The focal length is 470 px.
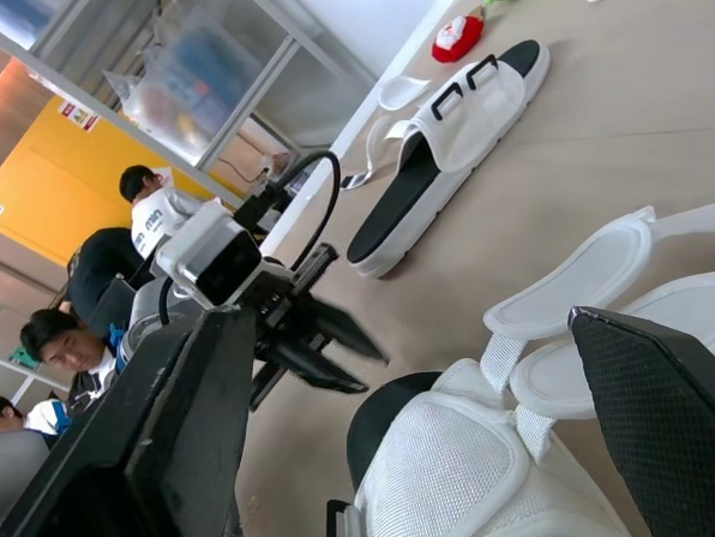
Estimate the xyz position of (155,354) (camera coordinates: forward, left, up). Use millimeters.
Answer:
(70, 30, -13)

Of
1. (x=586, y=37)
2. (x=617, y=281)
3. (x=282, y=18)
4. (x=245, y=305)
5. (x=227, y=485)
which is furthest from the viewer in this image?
(x=282, y=18)

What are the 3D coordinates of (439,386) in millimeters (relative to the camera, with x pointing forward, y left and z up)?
(205, -36, -52)

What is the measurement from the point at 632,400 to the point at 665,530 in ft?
0.064

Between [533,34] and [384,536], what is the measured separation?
0.468 meters

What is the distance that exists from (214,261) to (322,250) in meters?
0.073

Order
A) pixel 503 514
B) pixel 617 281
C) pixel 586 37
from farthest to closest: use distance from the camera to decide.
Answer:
1. pixel 586 37
2. pixel 617 281
3. pixel 503 514

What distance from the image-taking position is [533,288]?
0.209 metres

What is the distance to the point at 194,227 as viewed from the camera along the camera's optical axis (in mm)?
251

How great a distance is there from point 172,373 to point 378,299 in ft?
1.117

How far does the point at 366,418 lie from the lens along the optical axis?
252 mm

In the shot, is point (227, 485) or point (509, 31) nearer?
point (227, 485)

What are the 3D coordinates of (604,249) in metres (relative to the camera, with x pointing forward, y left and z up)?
(0.197, -0.105, 0.008)

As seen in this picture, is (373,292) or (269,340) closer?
(269,340)

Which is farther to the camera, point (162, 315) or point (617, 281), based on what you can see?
point (162, 315)

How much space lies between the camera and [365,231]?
1.412 feet

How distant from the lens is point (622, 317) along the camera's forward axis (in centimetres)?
8.5

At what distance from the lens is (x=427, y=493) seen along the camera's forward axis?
0.502ft

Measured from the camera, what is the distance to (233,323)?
0.282 feet

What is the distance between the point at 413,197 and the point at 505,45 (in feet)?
0.769

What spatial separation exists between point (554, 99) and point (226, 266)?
11.24 inches

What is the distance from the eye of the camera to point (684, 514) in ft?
0.215

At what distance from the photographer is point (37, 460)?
37.3 centimetres
